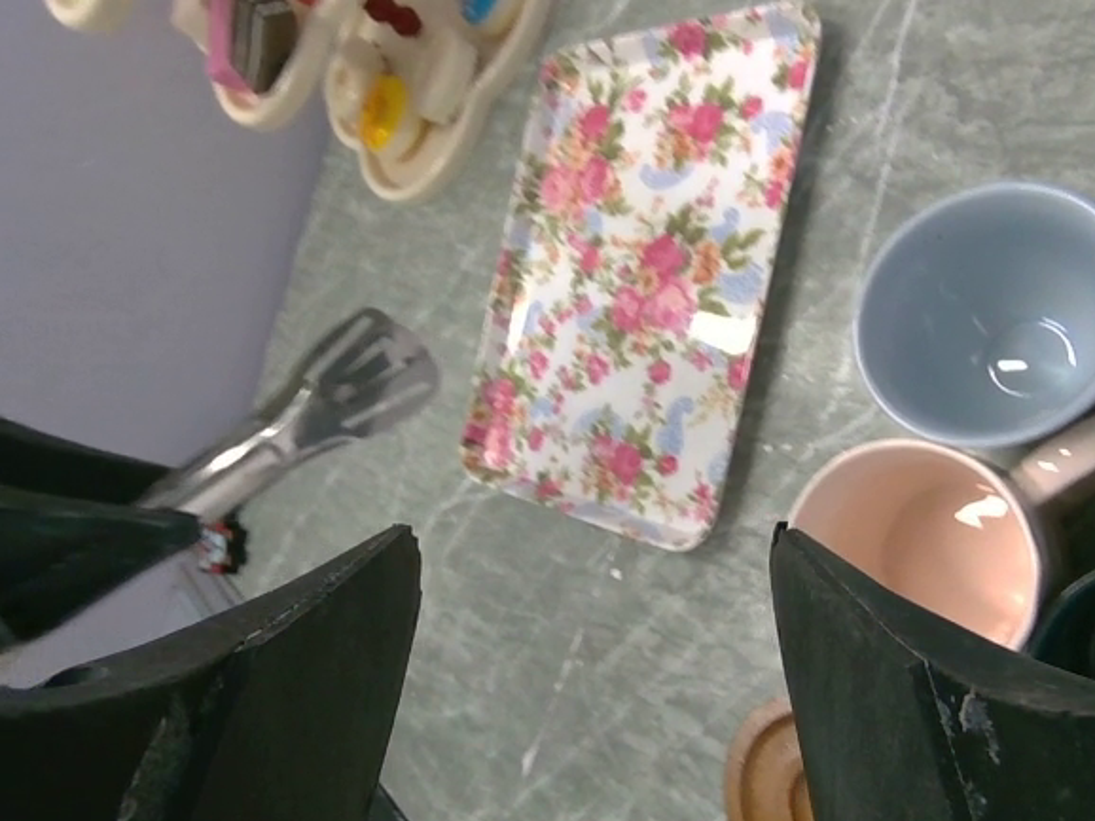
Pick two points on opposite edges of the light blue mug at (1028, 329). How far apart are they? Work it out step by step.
Actual size ≈ 8.2 cm
Opposite edges: (1018, 444), (1043, 184)
Size in the image = √((1043 − 1018)² + (444 − 184)²) = 261 px
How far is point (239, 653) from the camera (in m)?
0.084
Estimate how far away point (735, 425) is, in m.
0.392
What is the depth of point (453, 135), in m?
0.568
